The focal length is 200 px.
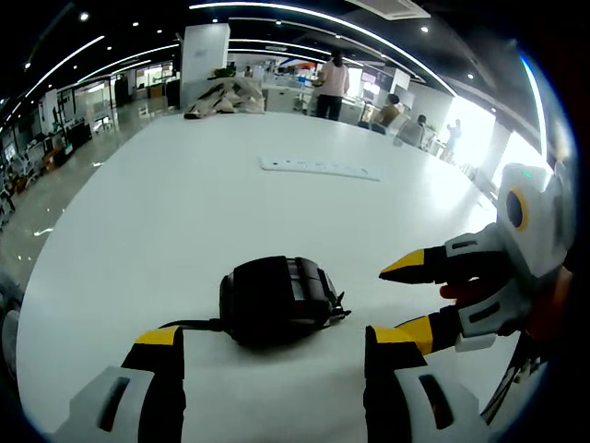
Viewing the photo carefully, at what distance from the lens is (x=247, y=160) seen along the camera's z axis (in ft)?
1.30

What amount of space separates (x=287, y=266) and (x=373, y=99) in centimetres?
398.7

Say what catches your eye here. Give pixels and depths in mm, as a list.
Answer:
- tape measure (277, 300): 111 mm

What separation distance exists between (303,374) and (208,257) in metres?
0.16

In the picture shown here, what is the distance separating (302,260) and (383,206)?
30.3 centimetres

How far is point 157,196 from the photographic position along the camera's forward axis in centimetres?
28.0

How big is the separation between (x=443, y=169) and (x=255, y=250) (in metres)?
1.24

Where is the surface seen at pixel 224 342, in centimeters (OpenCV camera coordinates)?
(-5.4, 10.1, 15.5)

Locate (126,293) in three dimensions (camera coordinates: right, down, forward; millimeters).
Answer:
(-177, 69, 162)

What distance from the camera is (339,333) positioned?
0.18 metres

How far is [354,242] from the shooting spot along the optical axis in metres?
0.27

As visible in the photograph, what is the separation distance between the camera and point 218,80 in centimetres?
78.3

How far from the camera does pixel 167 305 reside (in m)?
0.17

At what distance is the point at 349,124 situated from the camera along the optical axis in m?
2.84

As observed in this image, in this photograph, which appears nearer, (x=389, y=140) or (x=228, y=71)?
(x=389, y=140)

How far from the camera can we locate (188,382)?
120mm

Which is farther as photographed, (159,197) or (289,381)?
(159,197)

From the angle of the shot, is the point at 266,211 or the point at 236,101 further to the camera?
the point at 236,101
